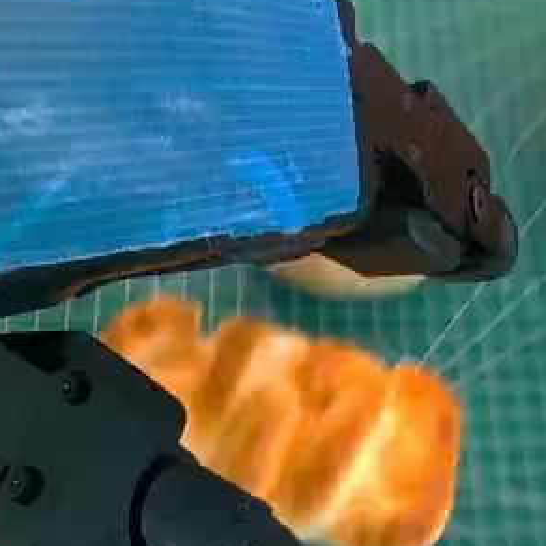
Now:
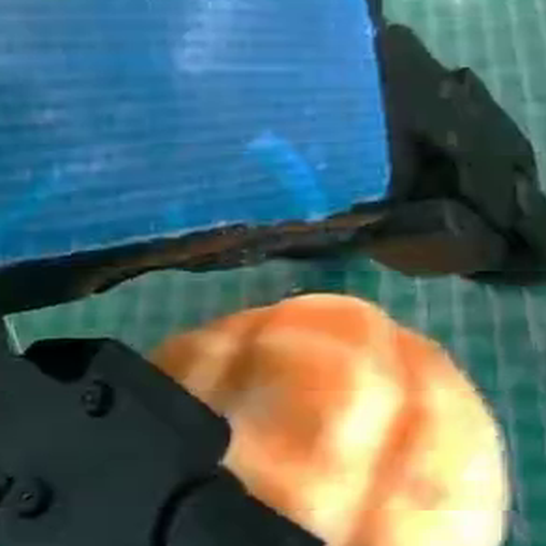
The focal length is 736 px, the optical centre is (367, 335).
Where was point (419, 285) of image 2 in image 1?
hidden
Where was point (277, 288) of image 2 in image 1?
hidden
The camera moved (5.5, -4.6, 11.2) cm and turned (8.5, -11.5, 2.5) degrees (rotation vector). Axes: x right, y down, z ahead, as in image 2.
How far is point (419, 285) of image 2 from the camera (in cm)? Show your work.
Same point in image 1: hidden, so can't triangulate
Depth by eye ≈ 19.9 cm
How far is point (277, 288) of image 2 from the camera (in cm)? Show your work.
Same point in image 1: hidden, so can't triangulate
Depth by eye ≈ 20.2 cm
